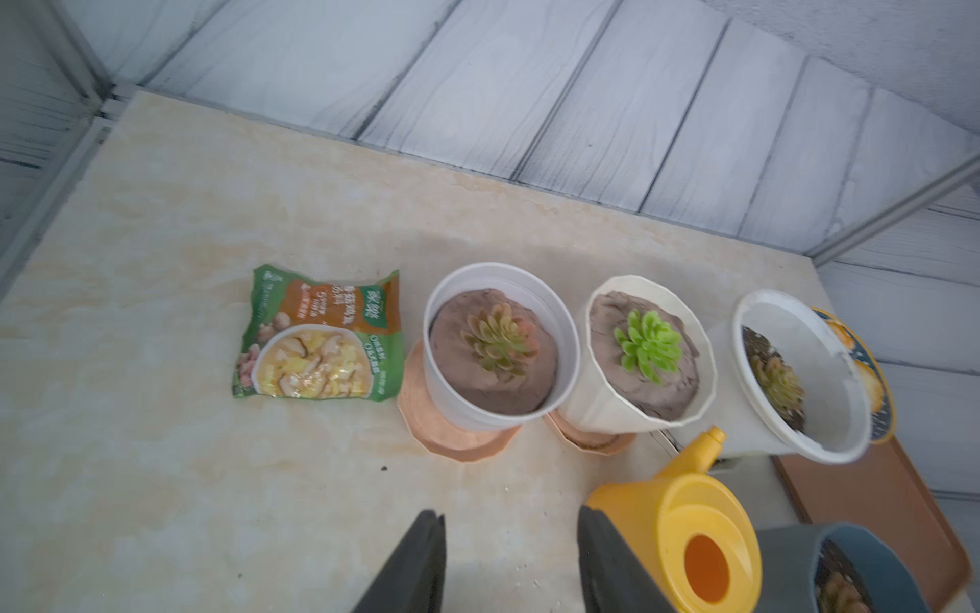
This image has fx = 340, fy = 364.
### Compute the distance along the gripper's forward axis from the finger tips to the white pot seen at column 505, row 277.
23.4 cm

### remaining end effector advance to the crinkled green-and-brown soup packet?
22.5 cm

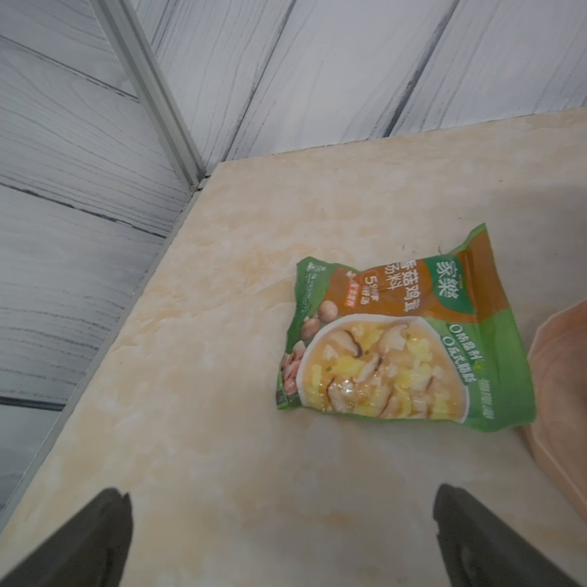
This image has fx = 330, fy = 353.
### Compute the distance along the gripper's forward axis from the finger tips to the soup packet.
10.9 cm

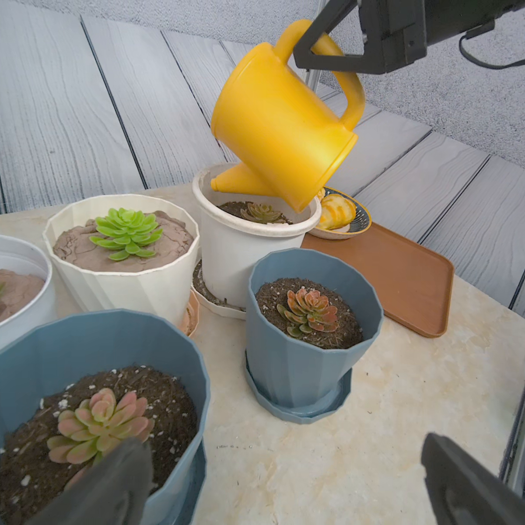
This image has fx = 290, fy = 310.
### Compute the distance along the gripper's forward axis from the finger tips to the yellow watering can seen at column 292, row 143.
21.9 cm

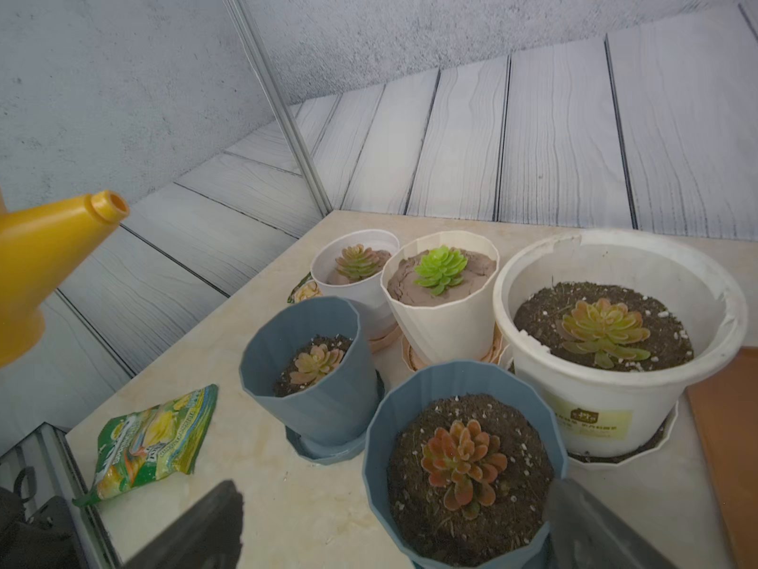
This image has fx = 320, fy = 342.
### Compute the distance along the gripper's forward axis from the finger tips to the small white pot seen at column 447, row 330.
22.2 cm

